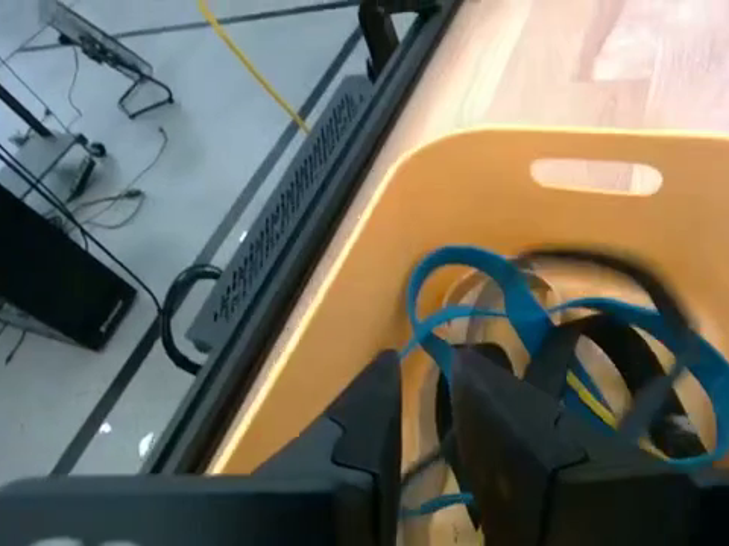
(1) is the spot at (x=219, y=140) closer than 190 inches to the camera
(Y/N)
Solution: Y
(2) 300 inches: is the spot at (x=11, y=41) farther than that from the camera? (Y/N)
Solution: N
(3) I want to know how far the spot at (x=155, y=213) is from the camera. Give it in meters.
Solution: 1.985 meters
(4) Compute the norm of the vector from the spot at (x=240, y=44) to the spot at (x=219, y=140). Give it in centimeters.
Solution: 81.9 centimeters
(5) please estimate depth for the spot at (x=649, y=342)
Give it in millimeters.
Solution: 183 millimeters
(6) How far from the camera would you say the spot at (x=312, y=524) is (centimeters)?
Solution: 3.5 centimeters
